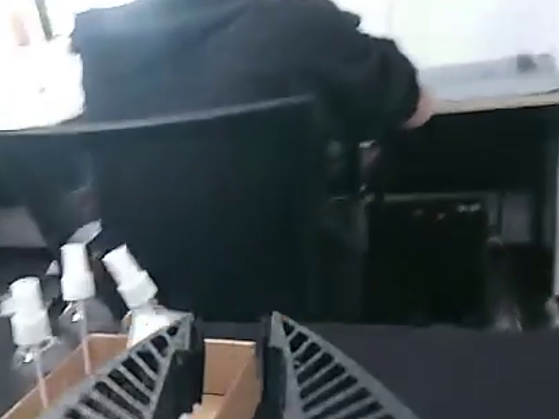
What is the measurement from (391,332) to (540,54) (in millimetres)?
1325

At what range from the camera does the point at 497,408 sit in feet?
1.349

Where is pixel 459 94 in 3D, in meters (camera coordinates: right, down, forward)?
(0.416, -0.267, 1.437)

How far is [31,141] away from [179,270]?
10.29 inches

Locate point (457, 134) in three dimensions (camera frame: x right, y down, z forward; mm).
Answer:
(431, -180, 1494)

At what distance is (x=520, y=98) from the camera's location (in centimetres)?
136.6

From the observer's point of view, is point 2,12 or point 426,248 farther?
point 2,12

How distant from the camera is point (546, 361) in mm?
450

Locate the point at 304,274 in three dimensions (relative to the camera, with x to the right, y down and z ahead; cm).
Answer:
(3.3, 8.6, 80.8)

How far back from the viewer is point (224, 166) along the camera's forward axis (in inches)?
28.93

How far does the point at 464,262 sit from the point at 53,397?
1338 millimetres

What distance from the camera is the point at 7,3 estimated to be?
243.2 centimetres

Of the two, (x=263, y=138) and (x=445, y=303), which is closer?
(x=263, y=138)

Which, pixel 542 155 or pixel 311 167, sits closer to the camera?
pixel 311 167

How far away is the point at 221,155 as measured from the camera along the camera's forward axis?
0.729 metres

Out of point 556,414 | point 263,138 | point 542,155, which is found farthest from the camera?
point 542,155

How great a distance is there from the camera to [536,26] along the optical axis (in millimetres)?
1575

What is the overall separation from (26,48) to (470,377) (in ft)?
8.103

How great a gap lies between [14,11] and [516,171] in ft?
6.572

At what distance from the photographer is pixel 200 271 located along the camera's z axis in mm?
807

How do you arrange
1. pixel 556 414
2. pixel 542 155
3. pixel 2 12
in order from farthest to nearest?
pixel 2 12, pixel 542 155, pixel 556 414

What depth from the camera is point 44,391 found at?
0.439 meters

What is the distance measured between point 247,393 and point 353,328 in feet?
0.433
